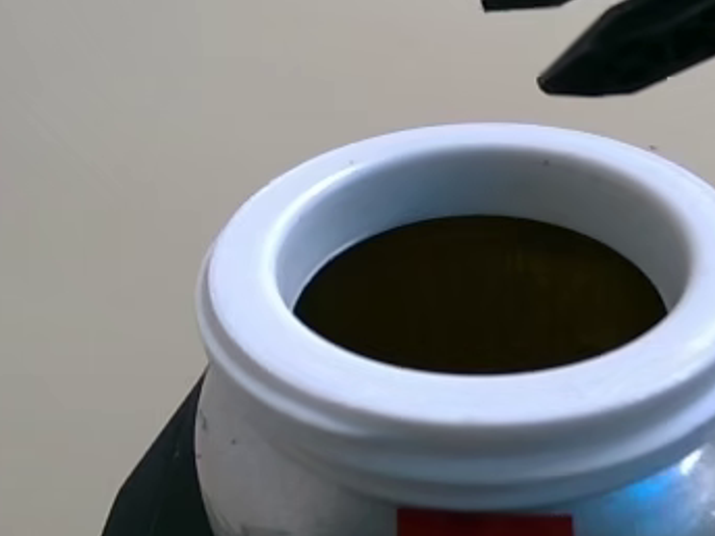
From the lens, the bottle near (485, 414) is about 6.1 centimeters away.
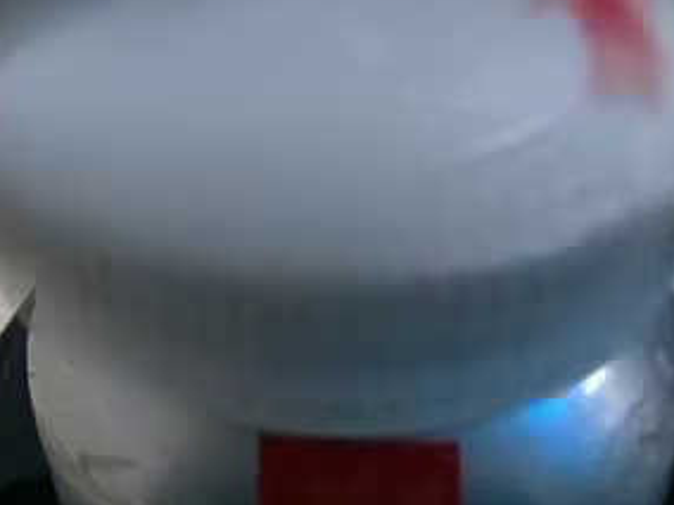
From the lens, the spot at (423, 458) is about 6.7 centimeters away.
